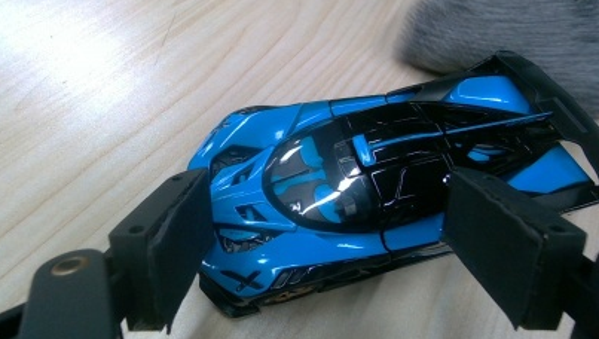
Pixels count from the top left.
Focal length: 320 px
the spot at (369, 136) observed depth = 11 cm
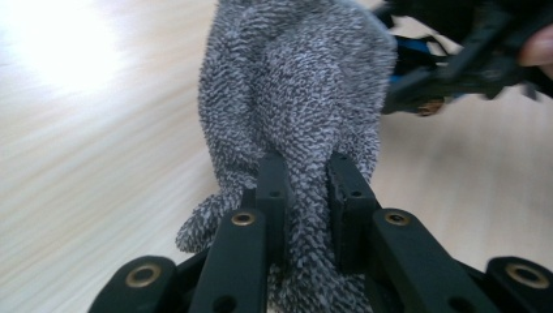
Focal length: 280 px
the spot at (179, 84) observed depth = 24 cm
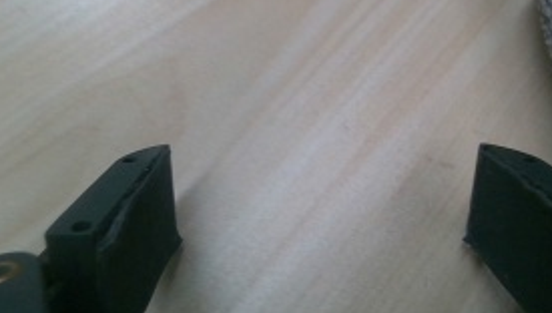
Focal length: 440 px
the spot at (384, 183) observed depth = 11 cm
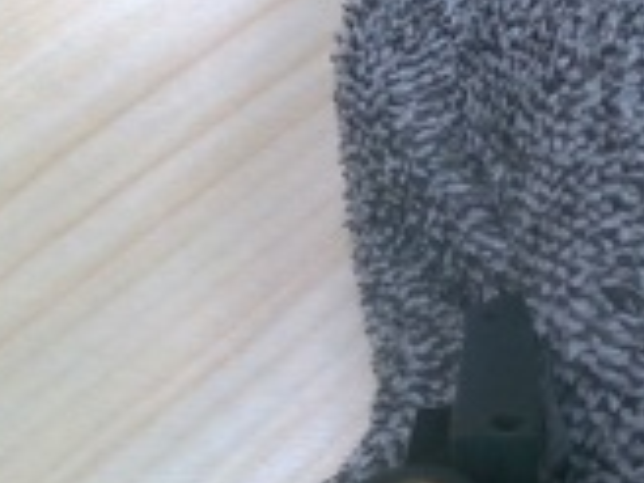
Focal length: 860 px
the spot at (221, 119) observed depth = 18 cm
